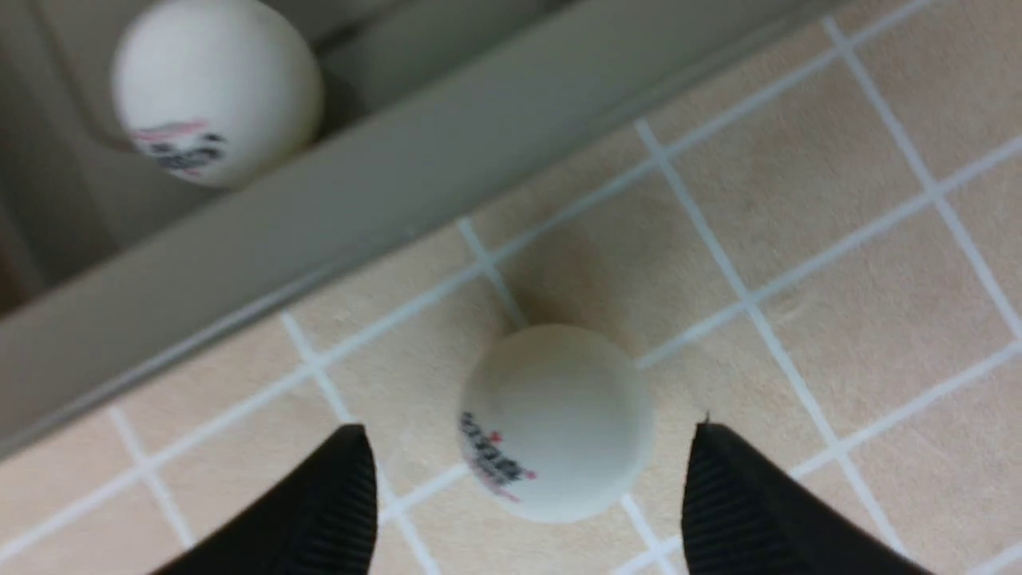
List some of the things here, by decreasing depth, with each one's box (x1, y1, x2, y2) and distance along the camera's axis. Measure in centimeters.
white ping pong ball: [112, 0, 324, 187]; 12.8 cm
white ping pong ball: [459, 325, 654, 523]; 12.7 cm

